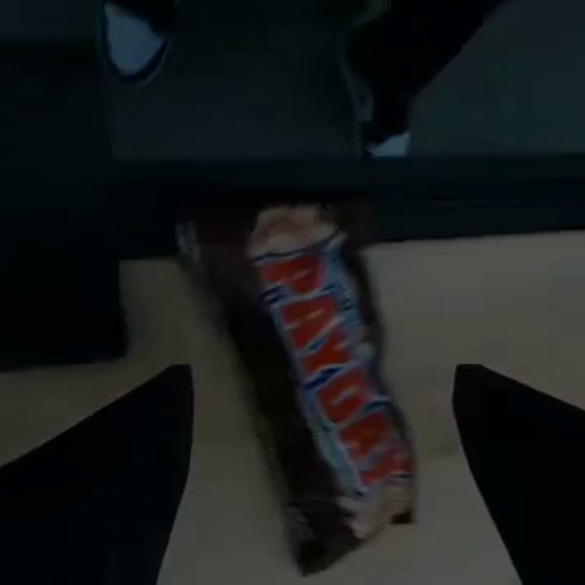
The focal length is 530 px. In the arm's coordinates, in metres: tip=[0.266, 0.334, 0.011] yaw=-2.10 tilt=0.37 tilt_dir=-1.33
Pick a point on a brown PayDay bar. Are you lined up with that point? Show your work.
Brown PayDay bar: pixel (320, 382)
Spot straight below the gripper: (315, 374)
Error right in the image ≈ 0.002 m
Error up in the image ≈ -0.001 m
Image right, in the arm's axes = (cos(yaw), sin(yaw)) = (cos(-2.10), sin(-2.10)) = (-0.505, -0.863)
Image up, in the arm's axes = (-sin(yaw), cos(yaw)) = (0.863, -0.505)
Move = error right · image right + error up · image up = 0.002 · (-0.505, -0.863) + (-0.001) · (0.863, -0.505) = (-0.002, -0.001) m
New position = tip + move = (0.266, 0.334) + (-0.002, -0.001) = (0.264, 0.333) m
Length of the move = √((-0.002)² + (-0.001)²) = 0.002 m
Lined up (within 0.02 m)? 0.002 < 0.02, so yes
